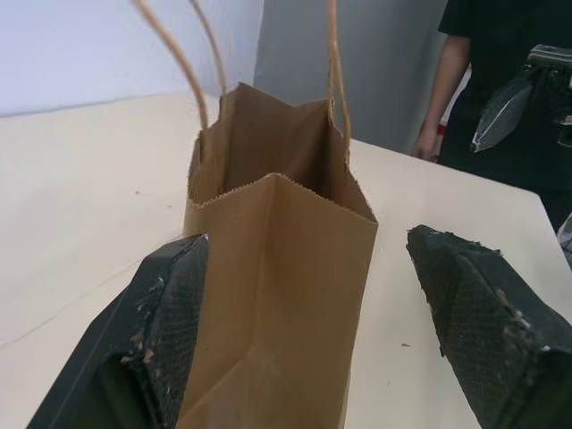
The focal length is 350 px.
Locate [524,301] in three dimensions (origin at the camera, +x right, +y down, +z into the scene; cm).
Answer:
(4.3, 1.6, 6.4)

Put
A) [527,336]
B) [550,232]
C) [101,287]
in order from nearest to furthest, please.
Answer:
[527,336] → [101,287] → [550,232]

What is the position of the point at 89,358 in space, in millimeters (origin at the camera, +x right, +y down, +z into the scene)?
(-32, 23, 57)

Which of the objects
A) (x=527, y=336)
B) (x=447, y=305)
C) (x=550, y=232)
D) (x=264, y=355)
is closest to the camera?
(x=527, y=336)

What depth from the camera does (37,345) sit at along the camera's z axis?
22.7cm

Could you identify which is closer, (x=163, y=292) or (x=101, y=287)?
(x=163, y=292)

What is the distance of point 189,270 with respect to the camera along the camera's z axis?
0.08 m

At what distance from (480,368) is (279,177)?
10.0 centimetres

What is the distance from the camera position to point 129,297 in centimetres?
6.7

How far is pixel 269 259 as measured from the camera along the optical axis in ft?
0.54

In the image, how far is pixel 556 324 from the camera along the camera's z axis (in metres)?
0.06

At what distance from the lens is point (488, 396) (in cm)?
6.6

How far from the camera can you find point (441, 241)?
0.09 metres

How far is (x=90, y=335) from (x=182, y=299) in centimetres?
1.9

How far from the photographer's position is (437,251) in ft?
0.28

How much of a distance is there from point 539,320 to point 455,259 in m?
0.02

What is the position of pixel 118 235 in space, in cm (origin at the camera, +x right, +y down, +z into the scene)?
(-16.0, 1.9, 33.5)

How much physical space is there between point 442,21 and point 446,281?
3.278 feet

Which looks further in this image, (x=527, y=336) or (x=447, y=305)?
(x=447, y=305)

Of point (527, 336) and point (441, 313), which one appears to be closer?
point (527, 336)

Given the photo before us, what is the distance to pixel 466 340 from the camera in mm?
72

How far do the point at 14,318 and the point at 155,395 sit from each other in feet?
0.81

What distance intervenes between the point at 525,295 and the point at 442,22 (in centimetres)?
100.7
